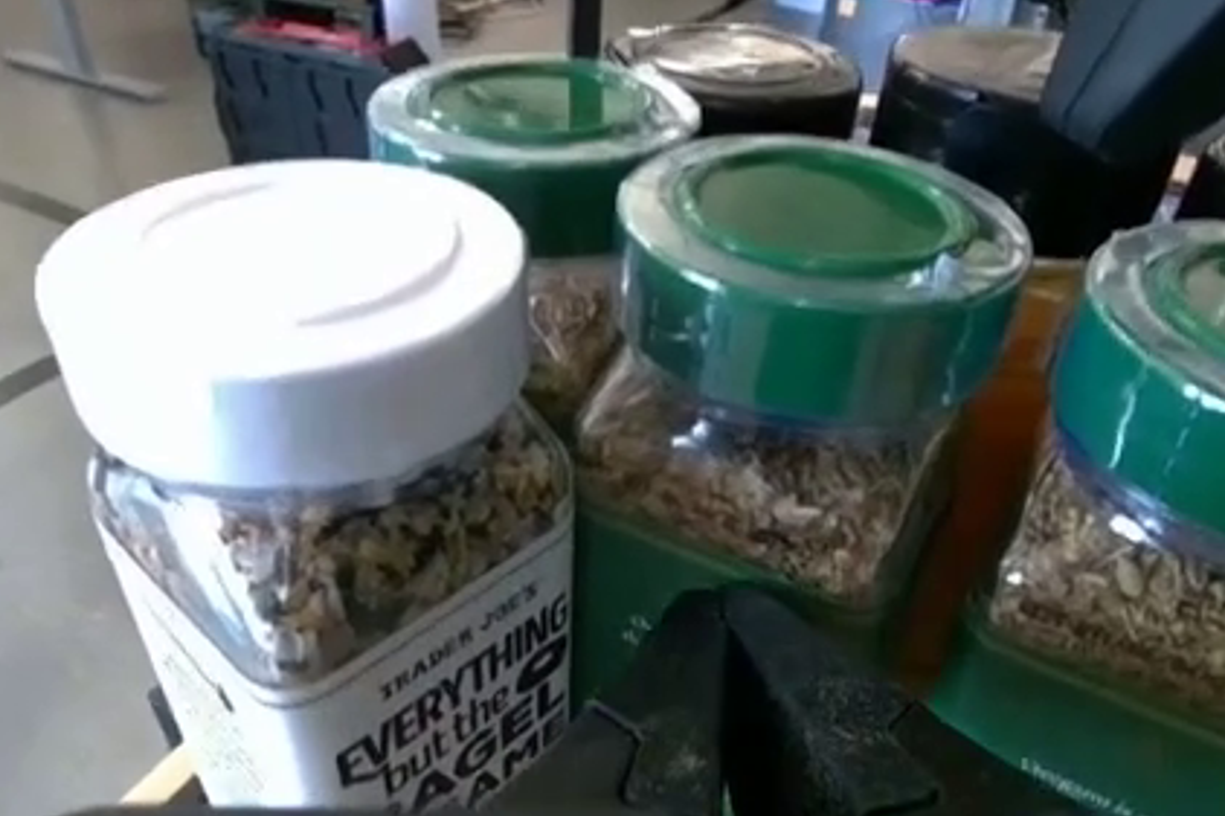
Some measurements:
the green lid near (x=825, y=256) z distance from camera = 3.5 in
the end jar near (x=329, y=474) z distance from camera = 3.1 in
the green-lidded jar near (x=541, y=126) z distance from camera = 4.6 in
